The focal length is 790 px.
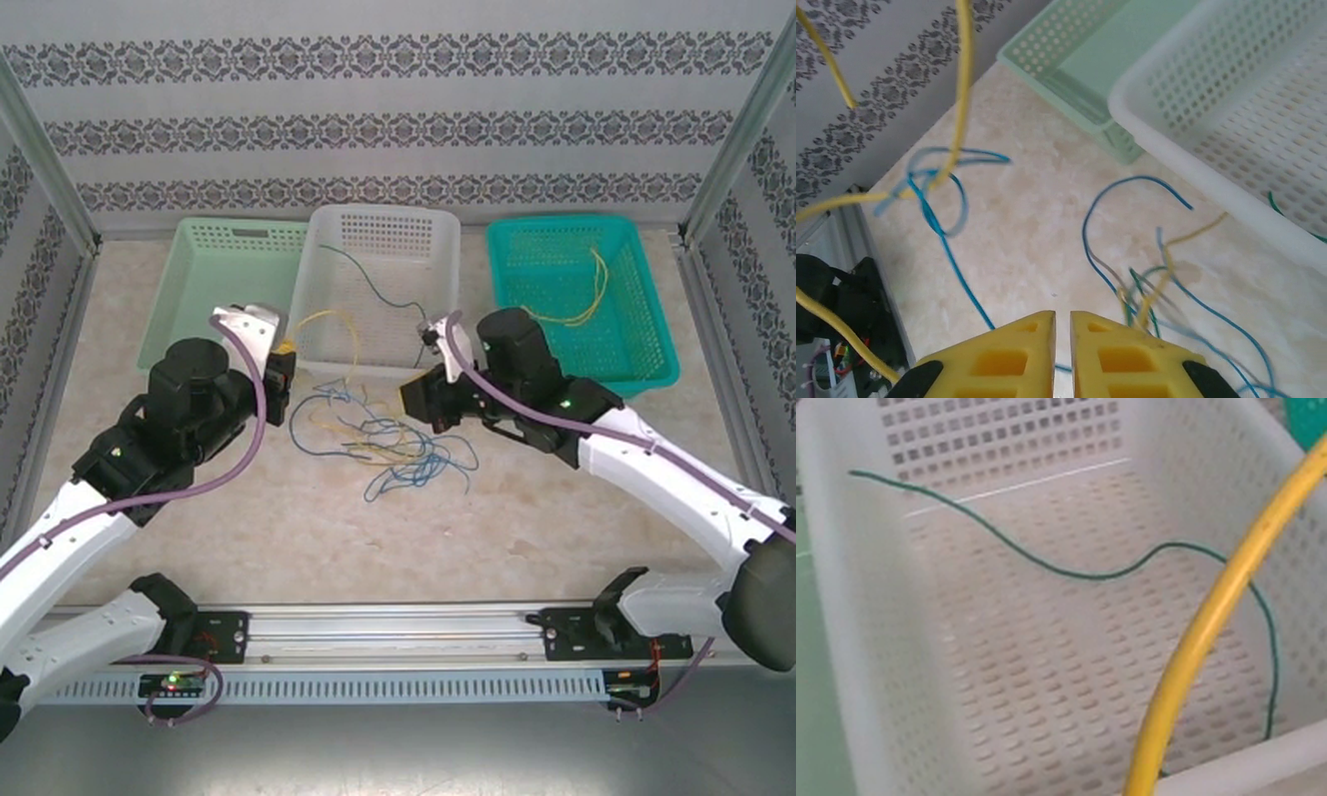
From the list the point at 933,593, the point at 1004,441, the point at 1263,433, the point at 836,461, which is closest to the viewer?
the point at 1263,433

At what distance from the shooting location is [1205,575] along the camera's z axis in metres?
0.51

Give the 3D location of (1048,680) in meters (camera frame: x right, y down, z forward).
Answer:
(-0.007, 0.048, 0.463)

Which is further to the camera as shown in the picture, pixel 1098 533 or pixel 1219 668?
pixel 1098 533

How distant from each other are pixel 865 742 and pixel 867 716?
1.3 cm

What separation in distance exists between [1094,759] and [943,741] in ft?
0.27

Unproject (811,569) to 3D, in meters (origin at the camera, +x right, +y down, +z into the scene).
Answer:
(-0.167, -0.018, 0.542)

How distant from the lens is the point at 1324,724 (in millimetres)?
319

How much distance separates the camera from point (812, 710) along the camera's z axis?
0.47 meters

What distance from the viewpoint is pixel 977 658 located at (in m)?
0.48

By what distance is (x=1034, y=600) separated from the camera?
50.5 centimetres

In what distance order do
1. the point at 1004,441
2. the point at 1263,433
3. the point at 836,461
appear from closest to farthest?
the point at 1263,433 → the point at 836,461 → the point at 1004,441

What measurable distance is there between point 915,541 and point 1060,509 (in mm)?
102

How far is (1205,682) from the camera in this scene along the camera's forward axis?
456 millimetres

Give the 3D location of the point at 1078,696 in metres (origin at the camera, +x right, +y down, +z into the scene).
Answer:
(0.010, 0.057, 0.454)

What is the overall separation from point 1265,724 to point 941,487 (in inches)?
10.92

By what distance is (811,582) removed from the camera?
535mm

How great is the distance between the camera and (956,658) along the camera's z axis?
47.8 cm

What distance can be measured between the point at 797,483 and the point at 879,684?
0.678 ft

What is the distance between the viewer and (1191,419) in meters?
0.52

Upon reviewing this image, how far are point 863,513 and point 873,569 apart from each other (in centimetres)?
5.2

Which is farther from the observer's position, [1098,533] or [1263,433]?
[1098,533]
